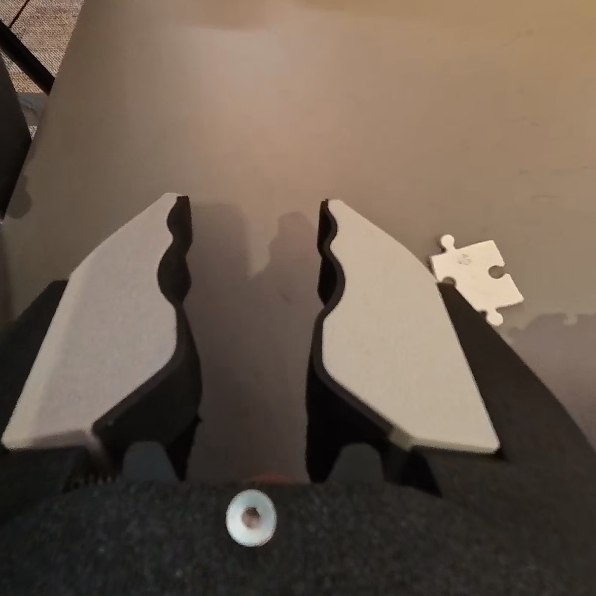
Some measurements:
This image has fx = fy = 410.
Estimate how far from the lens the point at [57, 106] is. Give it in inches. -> 8.4
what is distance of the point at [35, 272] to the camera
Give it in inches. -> 7.7
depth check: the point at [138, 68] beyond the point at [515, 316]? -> yes
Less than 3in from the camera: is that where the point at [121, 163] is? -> no
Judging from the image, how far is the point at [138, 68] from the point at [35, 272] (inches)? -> 5.1
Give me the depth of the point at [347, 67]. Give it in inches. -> 8.0
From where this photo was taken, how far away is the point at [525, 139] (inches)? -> 7.4
